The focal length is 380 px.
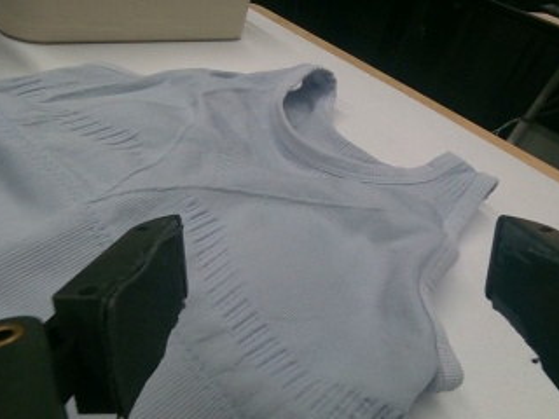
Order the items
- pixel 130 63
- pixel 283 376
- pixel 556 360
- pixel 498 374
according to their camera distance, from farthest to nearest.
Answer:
1. pixel 130 63
2. pixel 498 374
3. pixel 283 376
4. pixel 556 360

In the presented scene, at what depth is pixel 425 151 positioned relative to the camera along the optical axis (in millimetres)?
350

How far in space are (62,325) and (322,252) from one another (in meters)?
0.16

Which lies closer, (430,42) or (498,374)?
(498,374)

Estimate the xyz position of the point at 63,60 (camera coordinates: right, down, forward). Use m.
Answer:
(-0.176, -0.123, 0.321)

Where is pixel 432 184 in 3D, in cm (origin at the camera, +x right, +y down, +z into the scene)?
(11.6, -1.9, 28.1)

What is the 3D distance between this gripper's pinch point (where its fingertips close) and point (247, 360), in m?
0.08

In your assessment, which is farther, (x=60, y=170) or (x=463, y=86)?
(x=463, y=86)

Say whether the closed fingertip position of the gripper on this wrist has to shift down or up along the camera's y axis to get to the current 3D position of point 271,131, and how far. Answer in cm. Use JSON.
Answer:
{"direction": "up", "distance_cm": 6.4}

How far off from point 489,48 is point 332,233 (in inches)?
60.81

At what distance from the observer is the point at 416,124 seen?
0.40 m

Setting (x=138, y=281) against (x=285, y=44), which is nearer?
(x=138, y=281)

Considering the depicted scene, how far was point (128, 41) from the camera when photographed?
37.4 cm

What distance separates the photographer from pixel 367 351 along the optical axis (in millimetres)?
170

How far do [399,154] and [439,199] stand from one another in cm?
7.5

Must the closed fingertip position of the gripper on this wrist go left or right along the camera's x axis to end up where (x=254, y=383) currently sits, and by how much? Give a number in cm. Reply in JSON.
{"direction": "left", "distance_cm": 2.6}

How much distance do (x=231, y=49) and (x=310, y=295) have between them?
13.35 inches

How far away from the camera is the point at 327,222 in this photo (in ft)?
0.73

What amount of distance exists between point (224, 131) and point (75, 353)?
8.07 inches

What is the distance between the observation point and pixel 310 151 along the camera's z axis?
26.5cm

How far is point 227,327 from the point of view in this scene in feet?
0.54

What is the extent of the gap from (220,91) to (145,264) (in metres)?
0.24

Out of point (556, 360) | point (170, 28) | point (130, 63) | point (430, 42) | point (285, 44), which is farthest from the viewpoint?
point (430, 42)

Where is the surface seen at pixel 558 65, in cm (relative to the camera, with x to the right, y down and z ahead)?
(102.5, -53.1, 132.4)

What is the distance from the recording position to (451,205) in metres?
0.27

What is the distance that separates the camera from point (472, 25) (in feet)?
4.53

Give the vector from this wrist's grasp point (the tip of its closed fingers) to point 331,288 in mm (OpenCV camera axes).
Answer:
(11, 34, 82)
